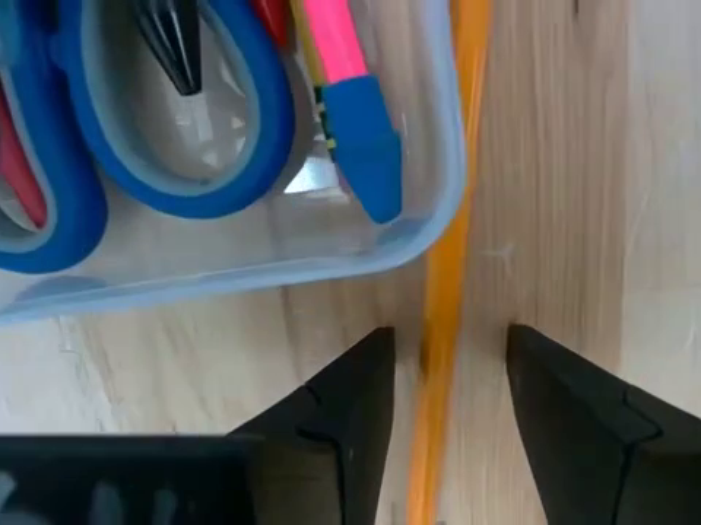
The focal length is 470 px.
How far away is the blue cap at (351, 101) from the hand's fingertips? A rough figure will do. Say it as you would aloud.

fifty-nine millimetres

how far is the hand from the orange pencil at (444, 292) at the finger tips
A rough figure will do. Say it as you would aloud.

sixteen millimetres

